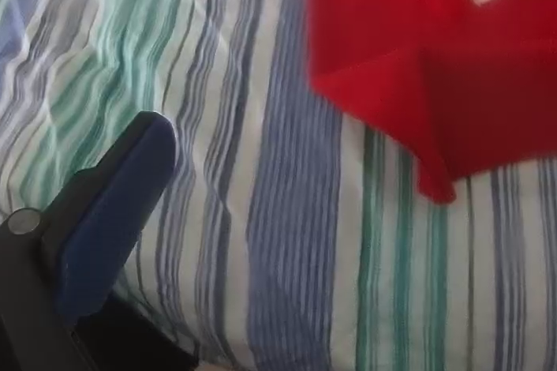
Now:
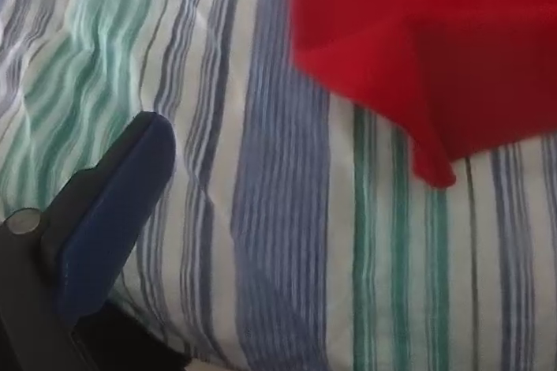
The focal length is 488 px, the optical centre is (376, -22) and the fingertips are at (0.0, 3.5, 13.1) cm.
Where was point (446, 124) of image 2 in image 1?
[449, 146]
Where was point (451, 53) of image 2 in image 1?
[457, 80]
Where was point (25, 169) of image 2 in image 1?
[50, 176]
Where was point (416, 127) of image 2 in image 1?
[421, 149]
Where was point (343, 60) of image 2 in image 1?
[355, 85]
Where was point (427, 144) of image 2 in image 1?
[431, 164]
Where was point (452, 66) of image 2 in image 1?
[457, 93]
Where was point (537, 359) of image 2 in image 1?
[527, 368]
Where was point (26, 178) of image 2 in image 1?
[51, 184]
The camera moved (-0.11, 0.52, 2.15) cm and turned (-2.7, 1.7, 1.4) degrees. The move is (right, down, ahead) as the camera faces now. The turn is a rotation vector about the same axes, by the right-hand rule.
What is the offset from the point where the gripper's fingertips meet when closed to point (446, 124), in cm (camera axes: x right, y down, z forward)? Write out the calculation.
Match in image 1: (449, 146)
Lens distortion: small
Without the rotation = (449, 146) rotated by (2.7, -1.7, -1.4) degrees = (437, 118)
Shift in x = 437 - 446 = -9 px, too small to triangulate
Depth by eye ≈ 24.9 cm
Right of the camera ≈ 3.7 cm
Down from the camera ≈ 7.7 cm
Offset = (right, down, depth) - fingertips = (3.7, 7.7, 24.9) - (0.0, 3.5, 13.1) = (3.7, 4.2, 11.8) cm
Between the fingers? no
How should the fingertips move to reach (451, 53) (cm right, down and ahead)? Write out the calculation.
Match in image 1: (457, 80)
Lens distortion: small
Without the rotation = (457, 80) rotated by (2.7, -1.7, -1.4) degrees = (444, 54)
Shift in x = 444 - 451 = -7 px, too small to triangulate
Depth by eye ≈ 26.8 cm
Right of the camera = (x - centre x) × depth / focal length = (451 - 376) × 26.8 / 488 = 4.1 cm
Down from the camera = (y - centre y) × depth / focal length = (53 - (-22)) × 26.8 / 488 = 4.1 cm
Offset = (right, down, depth) - fingertips = (4.1, 4.1, 26.8) - (0.0, 3.5, 13.1) = (4.1, 0.6, 13.7) cm
Between the fingers? no
